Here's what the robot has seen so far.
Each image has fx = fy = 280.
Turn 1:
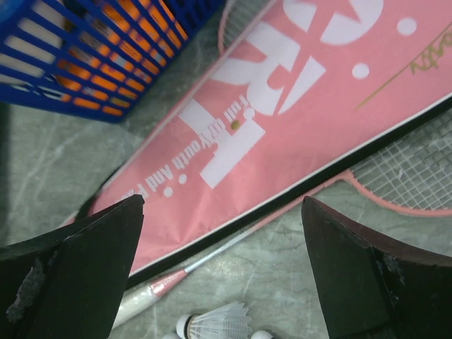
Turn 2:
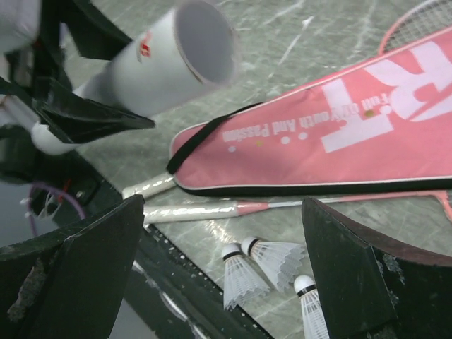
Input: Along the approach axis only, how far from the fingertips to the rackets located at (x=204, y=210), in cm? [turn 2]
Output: around 13.3 centimeters
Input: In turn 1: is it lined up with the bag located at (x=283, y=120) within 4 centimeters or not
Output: no
